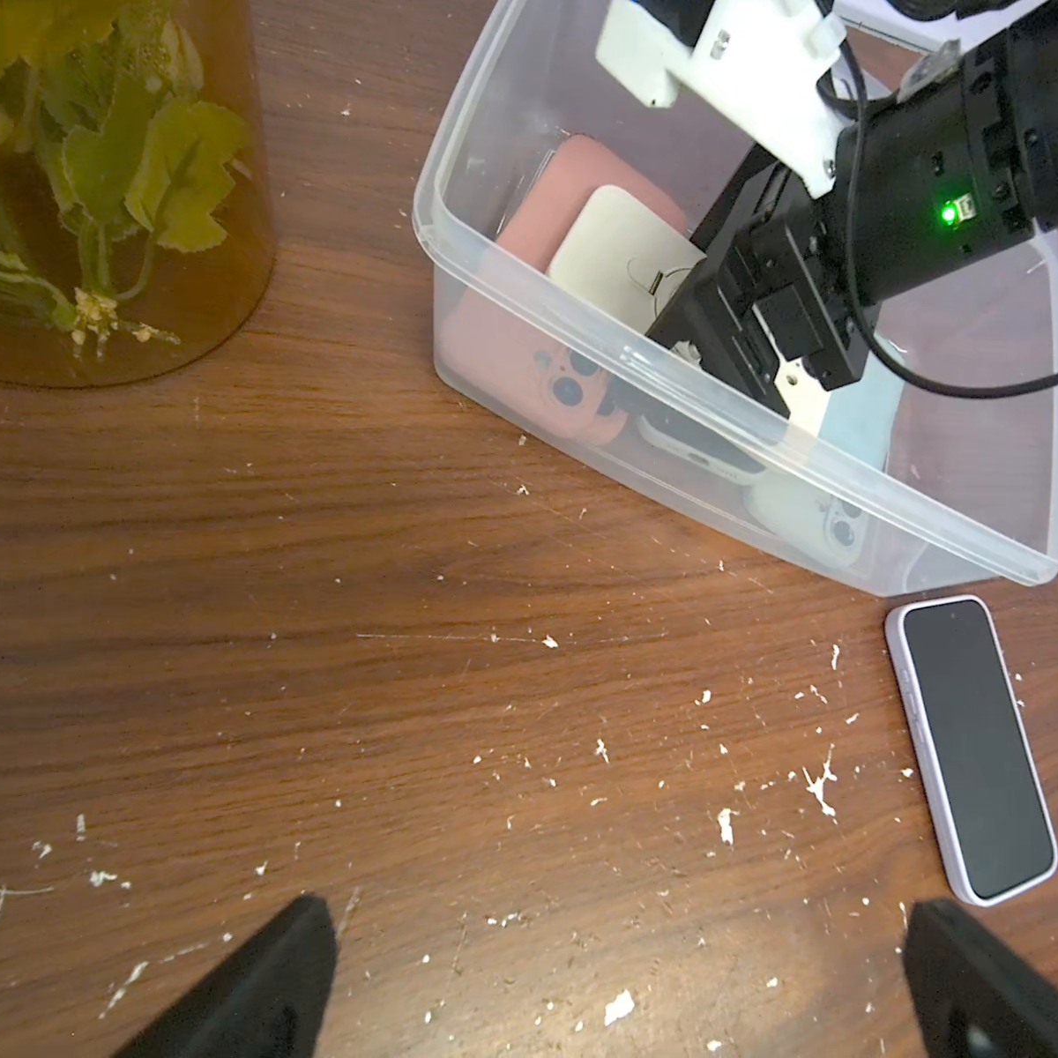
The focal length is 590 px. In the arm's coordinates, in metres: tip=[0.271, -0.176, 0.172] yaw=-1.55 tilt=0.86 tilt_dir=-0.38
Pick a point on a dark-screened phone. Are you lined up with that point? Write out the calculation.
Dark-screened phone: pixel (972, 745)
Spot straight below the gripper: (448, 818)
Offset right in the image ≈ 0.281 m
Offset up in the image ≈ 0.025 m
Image right, in the arm's axes = (cos(yaw), sin(yaw)) = (cos(-1.55), sin(-1.55)) = (0.021, -1.000)
Image up, in the arm's axes = (-sin(yaw), cos(yaw)) = (1.000, 0.021)
Move = offset right × image right + offset up × image up = 0.281 × (0.021, -1.000) + 0.025 × (1.000, 0.021) = (0.031, -0.280) m
New position = tip + move = (0.271, -0.176) + (0.031, -0.280) = (0.302, -0.456) m
Distance to move = √(0.031² + (-0.280)²) = 0.282 m
Lined up (within 0.02 m)? 0.282 ≥ 0.02, so no
